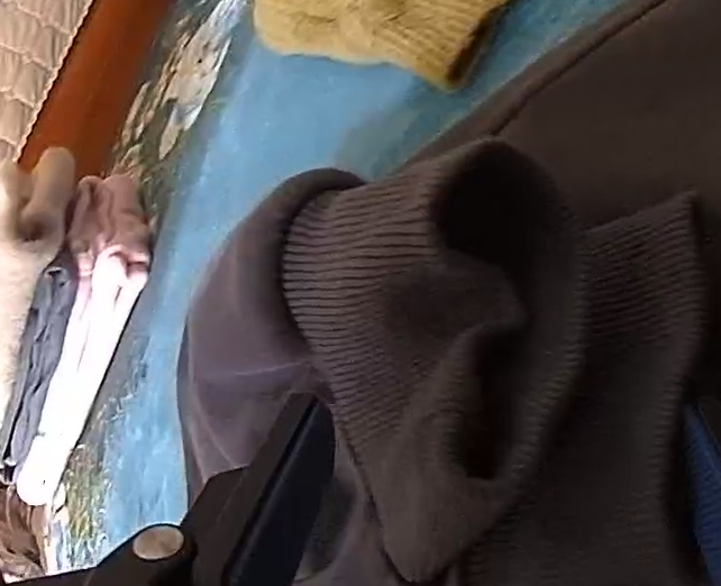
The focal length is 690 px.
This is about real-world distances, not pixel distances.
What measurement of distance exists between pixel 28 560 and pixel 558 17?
29.08 inches

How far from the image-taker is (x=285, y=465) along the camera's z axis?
0.10 m

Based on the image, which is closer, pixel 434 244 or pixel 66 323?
pixel 434 244

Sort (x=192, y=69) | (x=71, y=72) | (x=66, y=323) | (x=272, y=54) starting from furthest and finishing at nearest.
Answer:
(x=71, y=72), (x=192, y=69), (x=66, y=323), (x=272, y=54)

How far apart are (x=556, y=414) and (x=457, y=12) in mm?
206

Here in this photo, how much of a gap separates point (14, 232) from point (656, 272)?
1.797ft

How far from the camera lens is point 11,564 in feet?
2.09

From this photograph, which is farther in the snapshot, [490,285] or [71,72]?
[71,72]

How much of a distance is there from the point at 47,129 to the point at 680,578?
105.7 centimetres

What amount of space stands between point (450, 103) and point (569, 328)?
0.595 ft

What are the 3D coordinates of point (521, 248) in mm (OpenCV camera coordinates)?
(29, -8, 120)

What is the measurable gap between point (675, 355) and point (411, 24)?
22.8 cm

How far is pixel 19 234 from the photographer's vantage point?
0.54m

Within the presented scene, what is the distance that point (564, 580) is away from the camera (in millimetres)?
114

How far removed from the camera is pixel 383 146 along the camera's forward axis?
0.31 metres

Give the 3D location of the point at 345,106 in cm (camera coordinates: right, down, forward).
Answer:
(-1.0, -10.1, 36.6)

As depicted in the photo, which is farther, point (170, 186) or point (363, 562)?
point (170, 186)

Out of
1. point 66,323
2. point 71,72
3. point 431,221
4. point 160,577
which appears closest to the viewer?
point 160,577

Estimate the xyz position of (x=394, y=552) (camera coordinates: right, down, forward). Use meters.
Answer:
(0.005, 0.050, 0.126)

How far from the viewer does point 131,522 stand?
445mm

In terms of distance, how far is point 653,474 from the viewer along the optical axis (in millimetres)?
105

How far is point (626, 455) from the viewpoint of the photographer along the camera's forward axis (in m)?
0.11

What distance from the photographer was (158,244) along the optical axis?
60.5 cm
